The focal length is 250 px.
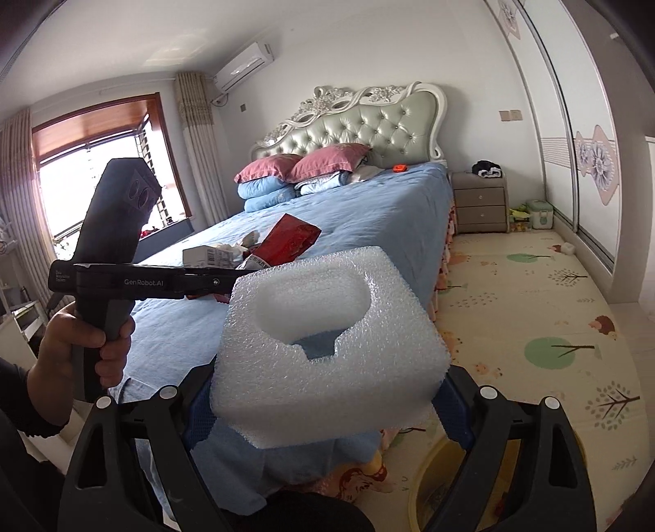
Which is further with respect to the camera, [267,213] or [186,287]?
[267,213]

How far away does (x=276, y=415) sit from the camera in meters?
0.071

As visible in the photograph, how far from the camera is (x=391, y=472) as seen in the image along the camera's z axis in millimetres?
464

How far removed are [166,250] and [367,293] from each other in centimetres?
196.8

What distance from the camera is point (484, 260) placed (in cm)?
123.3

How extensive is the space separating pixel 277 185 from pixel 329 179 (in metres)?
0.482

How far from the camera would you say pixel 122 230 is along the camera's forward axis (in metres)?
0.142

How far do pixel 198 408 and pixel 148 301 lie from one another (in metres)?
0.571

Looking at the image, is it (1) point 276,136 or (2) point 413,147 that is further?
(1) point 276,136

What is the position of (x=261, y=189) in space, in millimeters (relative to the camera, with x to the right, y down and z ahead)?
(-572, -757, 2086)

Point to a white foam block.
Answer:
(327, 343)

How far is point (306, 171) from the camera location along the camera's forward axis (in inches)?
73.61

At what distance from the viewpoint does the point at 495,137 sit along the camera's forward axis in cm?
145.3

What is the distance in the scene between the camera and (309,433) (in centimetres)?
8.3

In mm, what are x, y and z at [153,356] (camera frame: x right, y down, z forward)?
(-206, 97, 237)

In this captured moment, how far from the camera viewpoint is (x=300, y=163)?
192.0cm

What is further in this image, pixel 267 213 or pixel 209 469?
pixel 267 213

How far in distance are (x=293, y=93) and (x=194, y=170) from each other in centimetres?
135.8
